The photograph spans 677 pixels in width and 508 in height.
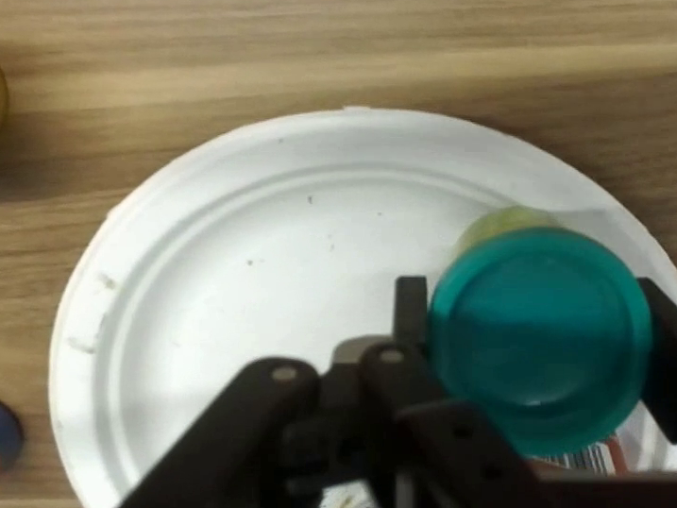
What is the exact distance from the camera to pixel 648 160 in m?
0.199

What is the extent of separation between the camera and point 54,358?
235 mm

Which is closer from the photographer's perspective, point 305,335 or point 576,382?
point 576,382

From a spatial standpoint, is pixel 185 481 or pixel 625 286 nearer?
pixel 185 481

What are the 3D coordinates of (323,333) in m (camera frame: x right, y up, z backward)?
(-0.005, -0.027, -0.237)

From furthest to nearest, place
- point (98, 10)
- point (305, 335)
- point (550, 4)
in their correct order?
point (305, 335)
point (98, 10)
point (550, 4)

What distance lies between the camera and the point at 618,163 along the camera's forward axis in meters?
0.201

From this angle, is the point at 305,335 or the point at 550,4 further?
the point at 305,335

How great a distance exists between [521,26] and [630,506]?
14.1 centimetres

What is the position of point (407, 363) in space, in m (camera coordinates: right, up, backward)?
(0.012, -0.019, -0.123)

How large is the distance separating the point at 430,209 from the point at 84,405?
133 millimetres

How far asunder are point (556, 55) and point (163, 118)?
0.120 m

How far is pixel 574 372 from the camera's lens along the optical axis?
146 millimetres

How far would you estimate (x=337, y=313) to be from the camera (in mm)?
232

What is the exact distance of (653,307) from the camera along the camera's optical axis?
14.4 cm

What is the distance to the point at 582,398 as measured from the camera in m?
0.146

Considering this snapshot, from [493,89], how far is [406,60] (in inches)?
1.05

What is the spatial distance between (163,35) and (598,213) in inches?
5.36

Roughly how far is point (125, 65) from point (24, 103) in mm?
36

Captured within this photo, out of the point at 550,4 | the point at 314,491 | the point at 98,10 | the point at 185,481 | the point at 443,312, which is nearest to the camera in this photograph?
the point at 185,481

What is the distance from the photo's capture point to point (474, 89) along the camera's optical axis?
0.199 meters

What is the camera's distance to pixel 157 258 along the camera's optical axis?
0.732 ft

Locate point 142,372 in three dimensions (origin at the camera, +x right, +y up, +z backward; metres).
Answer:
(-0.067, -0.041, -0.249)
